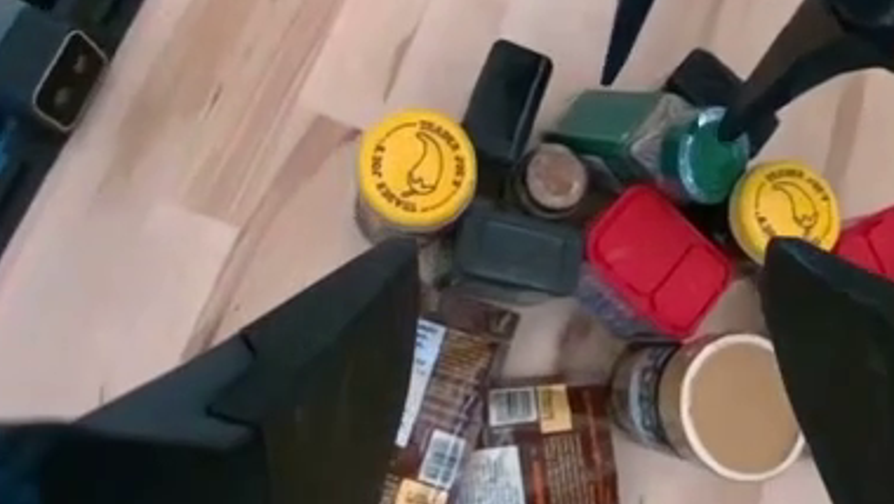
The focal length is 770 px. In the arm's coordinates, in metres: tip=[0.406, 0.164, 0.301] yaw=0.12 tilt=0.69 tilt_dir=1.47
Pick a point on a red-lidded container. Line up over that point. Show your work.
Red-lidded container: pixel (657, 272)
Going straight down, the gripper lands at: (444, 360)
Offset right in the image ≈ 0.090 m
Offset up in the image ≈ 0.037 m
Image right, in the arm's axes = (cos(yaw), sin(yaw)) = (cos(0.12), sin(0.12)) = (0.993, 0.120)
Image up, in the arm's axes = (-sin(yaw), cos(yaw)) = (-0.120, 0.993)
Move = offset right × image right + offset up × image up = 0.090 × (0.993, 0.120) + 0.037 × (-0.120, 0.993) = (0.085, 0.048) m
Goal = tip + move = (0.406, 0.164) + (0.085, 0.048) = (0.491, 0.212) m
Length of the move = √(0.085² + 0.048²) = 0.098 m
Lined up to begin with (within 0.02 m)? 0.098 ≥ 0.02, so no
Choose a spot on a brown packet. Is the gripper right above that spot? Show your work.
Brown packet: pixel (542, 472)
Going straight down, the gripper lands at: (444, 360)
Offset right in the image ≈ 0.049 m
Offset up in the image ≈ -0.052 m
Image right, in the arm's axes = (cos(yaw), sin(yaw)) = (cos(0.12), sin(0.12)) = (0.993, 0.120)
Image up, in the arm's axes = (-sin(yaw), cos(yaw)) = (-0.120, 0.993)
Move = offset right × image right + offset up × image up = 0.049 × (0.993, 0.120) + (-0.052) × (-0.120, 0.993) = (0.055, -0.046) m
Goal = tip + move = (0.406, 0.164) + (0.055, -0.046) = (0.461, 0.118) m
Length of the move = √(0.055² + (-0.046)²) = 0.072 m
Lined up (within 0.02 m)? 0.072 ≥ 0.02, so no
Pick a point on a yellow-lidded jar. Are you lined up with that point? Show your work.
Yellow-lidded jar: pixel (782, 201)
Going straight down, the gripper lands at: (444, 360)
Offset right in the image ≈ 0.140 m
Offset up in the image ≈ 0.066 m
Image right, in the arm's axes = (cos(yaw), sin(yaw)) = (cos(0.12), sin(0.12)) = (0.993, 0.120)
Image up, in the arm's axes = (-sin(yaw), cos(yaw)) = (-0.120, 0.993)
Move = offset right × image right + offset up × image up = 0.140 × (0.993, 0.120) + 0.066 × (-0.120, 0.993) = (0.131, 0.082) m
Goal = tip + move = (0.406, 0.164) + (0.131, 0.082) = (0.537, 0.246) m
Length of the move = √(0.131² + 0.082²) = 0.155 m
Lined up (within 0.02 m)? 0.155 ≥ 0.02, so no
